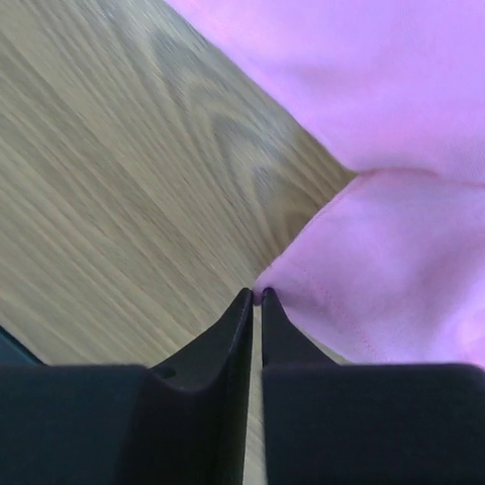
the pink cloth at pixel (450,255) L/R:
right
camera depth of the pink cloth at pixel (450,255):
132mm
